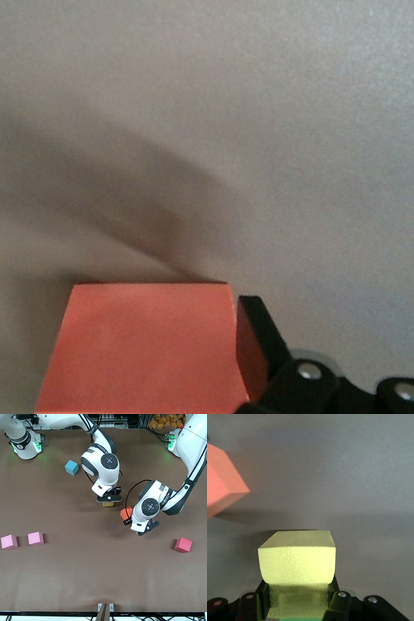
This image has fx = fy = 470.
What's the fingertip-to-target distance if the target is the orange block at (150, 356) (centimetres)? Roughly is fine.

Approximately 2cm

